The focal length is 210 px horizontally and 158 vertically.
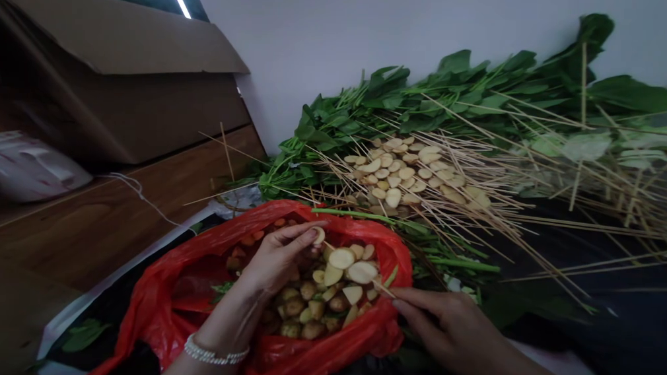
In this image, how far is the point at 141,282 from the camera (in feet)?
0.945

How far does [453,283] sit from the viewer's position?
310 mm

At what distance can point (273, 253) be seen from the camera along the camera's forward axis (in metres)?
0.270

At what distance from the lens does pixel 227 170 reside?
53.8cm

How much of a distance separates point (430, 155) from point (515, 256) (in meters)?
0.256

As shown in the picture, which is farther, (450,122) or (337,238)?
(450,122)

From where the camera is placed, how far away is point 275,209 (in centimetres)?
38.9

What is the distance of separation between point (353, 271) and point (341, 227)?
0.090 meters

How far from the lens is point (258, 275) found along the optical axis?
25.1 cm

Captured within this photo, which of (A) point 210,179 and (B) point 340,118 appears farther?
(A) point 210,179

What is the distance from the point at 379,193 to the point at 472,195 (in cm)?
15.3

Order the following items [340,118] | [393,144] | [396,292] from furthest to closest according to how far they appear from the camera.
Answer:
[340,118] → [393,144] → [396,292]

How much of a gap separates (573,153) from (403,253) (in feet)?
1.300

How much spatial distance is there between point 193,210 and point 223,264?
22.0cm

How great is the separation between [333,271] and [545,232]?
1.232 ft

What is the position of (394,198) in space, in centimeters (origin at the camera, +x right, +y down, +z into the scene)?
(11.0, 2.5, 37.6)

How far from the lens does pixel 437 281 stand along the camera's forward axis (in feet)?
1.006

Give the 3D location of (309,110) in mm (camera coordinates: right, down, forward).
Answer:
(-54, -227, 441)

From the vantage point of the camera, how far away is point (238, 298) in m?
0.241

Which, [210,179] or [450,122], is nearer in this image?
[450,122]

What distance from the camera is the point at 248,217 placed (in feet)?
1.258

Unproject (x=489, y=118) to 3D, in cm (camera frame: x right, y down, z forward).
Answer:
(33.0, -19.4, 42.2)

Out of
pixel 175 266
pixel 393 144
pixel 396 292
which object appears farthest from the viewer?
pixel 393 144
